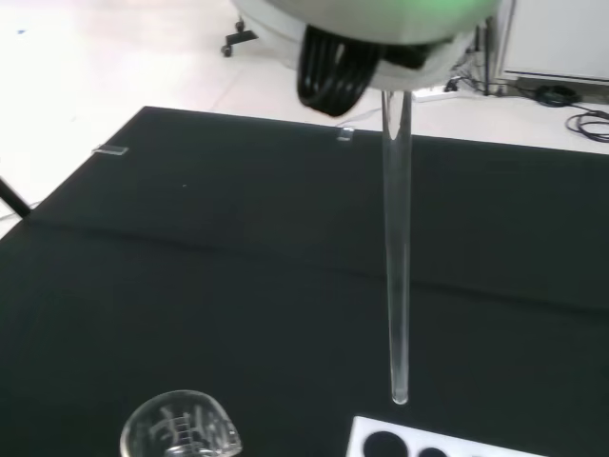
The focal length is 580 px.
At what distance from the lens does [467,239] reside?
69.4cm

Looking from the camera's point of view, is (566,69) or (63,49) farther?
(63,49)

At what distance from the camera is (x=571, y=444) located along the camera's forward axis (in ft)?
1.57

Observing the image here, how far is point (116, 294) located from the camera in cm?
61.6

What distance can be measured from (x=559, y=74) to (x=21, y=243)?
277.3 cm

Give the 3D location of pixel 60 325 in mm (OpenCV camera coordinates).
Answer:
(-245, 95, 582)

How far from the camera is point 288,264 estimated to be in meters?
0.66

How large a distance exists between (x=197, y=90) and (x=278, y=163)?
94.41 inches

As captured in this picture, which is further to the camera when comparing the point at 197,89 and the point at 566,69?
the point at 197,89

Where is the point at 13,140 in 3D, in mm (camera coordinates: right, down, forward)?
(-1192, -362, 2386)

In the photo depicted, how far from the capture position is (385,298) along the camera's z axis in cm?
61.2

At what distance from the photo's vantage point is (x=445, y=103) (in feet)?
9.39

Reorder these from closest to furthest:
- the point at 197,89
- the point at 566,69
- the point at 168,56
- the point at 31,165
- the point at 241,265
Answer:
the point at 241,265 < the point at 31,165 < the point at 566,69 < the point at 197,89 < the point at 168,56

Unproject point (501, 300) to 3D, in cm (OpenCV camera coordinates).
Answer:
(20.4, 7.5, 61.2)

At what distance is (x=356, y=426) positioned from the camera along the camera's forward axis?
0.41m

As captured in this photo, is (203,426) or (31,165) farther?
(31,165)

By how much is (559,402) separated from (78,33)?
3621 millimetres

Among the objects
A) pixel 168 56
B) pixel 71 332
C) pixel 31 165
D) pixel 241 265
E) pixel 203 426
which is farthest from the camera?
pixel 168 56

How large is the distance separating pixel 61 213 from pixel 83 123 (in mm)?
1984

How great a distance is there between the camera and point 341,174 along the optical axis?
31.96 inches

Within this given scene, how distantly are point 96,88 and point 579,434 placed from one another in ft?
9.28

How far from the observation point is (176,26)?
3907 millimetres

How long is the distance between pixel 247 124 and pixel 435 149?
0.30 meters
